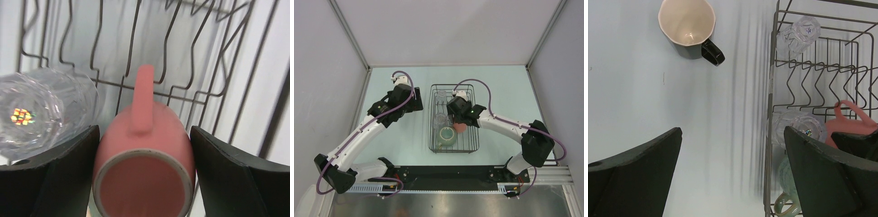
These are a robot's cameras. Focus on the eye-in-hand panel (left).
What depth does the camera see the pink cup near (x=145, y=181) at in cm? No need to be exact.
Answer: It's 10cm away.
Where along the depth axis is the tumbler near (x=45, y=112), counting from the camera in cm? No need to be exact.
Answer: Estimated at 13cm.
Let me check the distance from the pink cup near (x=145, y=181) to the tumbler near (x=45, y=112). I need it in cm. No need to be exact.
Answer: It comes to 9cm.
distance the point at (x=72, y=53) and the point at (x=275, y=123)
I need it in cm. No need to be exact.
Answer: 29cm or so.
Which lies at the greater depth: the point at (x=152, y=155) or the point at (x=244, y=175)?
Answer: Probably the point at (x=152, y=155).
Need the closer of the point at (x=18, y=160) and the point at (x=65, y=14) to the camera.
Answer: The point at (x=18, y=160), I think.
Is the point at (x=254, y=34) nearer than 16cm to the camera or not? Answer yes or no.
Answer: no
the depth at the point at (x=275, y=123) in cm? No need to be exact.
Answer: Roughly 24cm.
